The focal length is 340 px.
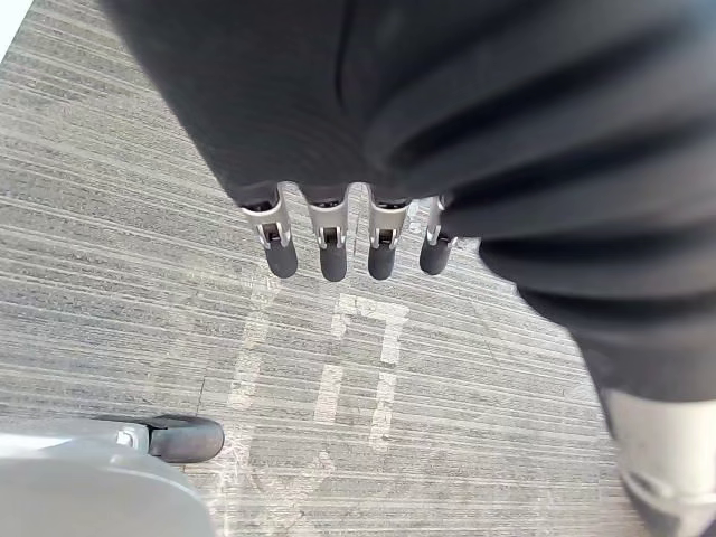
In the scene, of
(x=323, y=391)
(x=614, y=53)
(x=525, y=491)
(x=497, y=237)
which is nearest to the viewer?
(x=614, y=53)

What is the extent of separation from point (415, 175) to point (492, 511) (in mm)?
836

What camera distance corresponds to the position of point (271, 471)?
54.1 cm

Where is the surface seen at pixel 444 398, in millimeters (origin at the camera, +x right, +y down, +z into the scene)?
(159, 248, 699)

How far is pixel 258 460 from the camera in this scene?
1.761ft

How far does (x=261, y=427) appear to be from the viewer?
1.790 ft

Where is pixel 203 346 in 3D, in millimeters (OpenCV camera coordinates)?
(-258, 105, 529)

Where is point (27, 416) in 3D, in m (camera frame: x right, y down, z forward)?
(-0.445, 0.180, 0.435)

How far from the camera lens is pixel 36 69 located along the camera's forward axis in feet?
1.671

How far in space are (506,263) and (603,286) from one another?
21 mm

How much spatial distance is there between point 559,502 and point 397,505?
423mm

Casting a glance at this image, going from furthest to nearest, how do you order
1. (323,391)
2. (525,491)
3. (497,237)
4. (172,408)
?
(525,491) → (323,391) → (172,408) → (497,237)

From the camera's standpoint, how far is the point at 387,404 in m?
0.639

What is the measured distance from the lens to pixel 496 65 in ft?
0.164

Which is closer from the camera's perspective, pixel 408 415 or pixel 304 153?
pixel 304 153

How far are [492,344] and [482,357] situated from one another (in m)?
0.043

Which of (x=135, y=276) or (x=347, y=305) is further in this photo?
(x=347, y=305)

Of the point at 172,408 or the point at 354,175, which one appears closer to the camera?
the point at 354,175

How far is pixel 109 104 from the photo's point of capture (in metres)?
0.534

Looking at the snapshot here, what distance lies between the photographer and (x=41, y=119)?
502 mm

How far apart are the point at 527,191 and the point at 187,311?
562 millimetres

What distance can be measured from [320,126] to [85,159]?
0.627m

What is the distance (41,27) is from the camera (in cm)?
52.0
